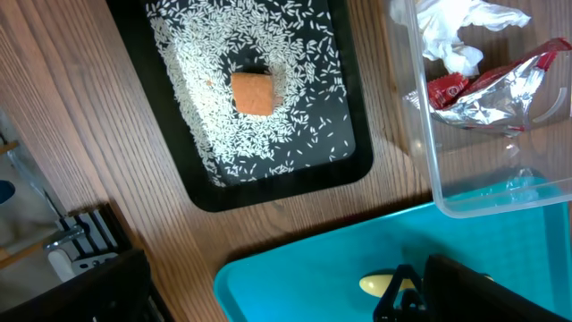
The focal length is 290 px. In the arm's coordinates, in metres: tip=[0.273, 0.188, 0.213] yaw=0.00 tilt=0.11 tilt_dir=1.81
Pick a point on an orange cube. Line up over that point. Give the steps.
Orange cube: pixel (252, 93)
Where the gripper would land: (292, 123)
Gap right in the image ≈ -0.036 m
Gap up in the image ≈ 0.033 m
Image right, in the arm's axes = (cos(yaw), sin(yaw)) = (cos(0.00), sin(0.00)) = (1.000, 0.000)
Image up, in the arm's axes = (-sin(yaw), cos(yaw)) = (0.000, 1.000)
Move = gap right · image right + gap up · image up = -0.036 · (1.000, 0.000) + 0.033 · (0.000, 1.000) = (-0.036, 0.033) m
Target = tip + move = (0.273, 0.188) + (-0.036, 0.033) = (0.237, 0.221) m
Distance to move = √((-0.036)² + 0.033²) = 0.049 m
Lined up already (within 0.02 m)? 0.049 ≥ 0.02, so no
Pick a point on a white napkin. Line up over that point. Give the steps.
White napkin: pixel (453, 29)
Where the gripper would land: (292, 123)
Gap right in the image ≈ 0.125 m
Gap up in the image ≈ 0.086 m
Image right, in the arm's axes = (cos(yaw), sin(yaw)) = (cos(0.00), sin(0.00)) = (1.000, 0.000)
Image up, in the arm's axes = (-sin(yaw), cos(yaw)) = (0.000, 1.000)
Move = gap right · image right + gap up · image up = 0.125 · (1.000, 0.000) + 0.086 · (0.000, 1.000) = (0.125, 0.086) m
Target = tip + move = (0.273, 0.188) + (0.125, 0.086) = (0.398, 0.274) m
Distance to move = √(0.125² + 0.086²) = 0.152 m
Lined up already (within 0.02 m)? 0.152 ≥ 0.02, so no
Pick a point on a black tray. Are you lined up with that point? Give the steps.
Black tray: pixel (349, 170)
Where the gripper would land: (292, 123)
Gap right in the image ≈ 0.060 m
Gap up in the image ≈ -0.045 m
Image right, in the arm's axes = (cos(yaw), sin(yaw)) = (cos(0.00), sin(0.00)) = (1.000, 0.000)
Image up, in the arm's axes = (-sin(yaw), cos(yaw)) = (0.000, 1.000)
Move = gap right · image right + gap up · image up = 0.060 · (1.000, 0.000) + (-0.045) · (0.000, 1.000) = (0.060, -0.045) m
Target = tip + move = (0.273, 0.188) + (0.060, -0.045) = (0.333, 0.143) m
Distance to move = √(0.060² + (-0.045)²) = 0.075 m
Lined up (within 0.02 m)? 0.075 ≥ 0.02, so no
